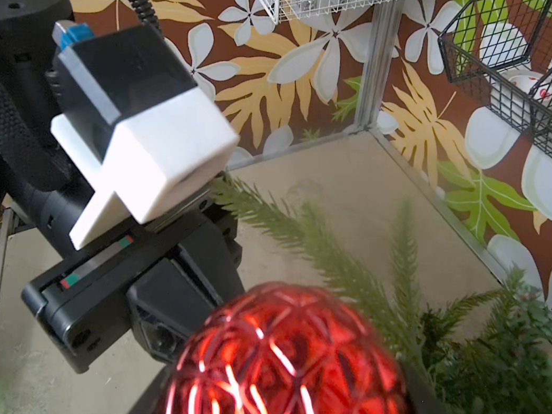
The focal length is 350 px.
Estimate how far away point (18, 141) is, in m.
0.157
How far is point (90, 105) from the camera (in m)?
0.096
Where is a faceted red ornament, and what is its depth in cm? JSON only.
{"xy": [285, 403], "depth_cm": 6.3}
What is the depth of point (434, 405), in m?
0.069
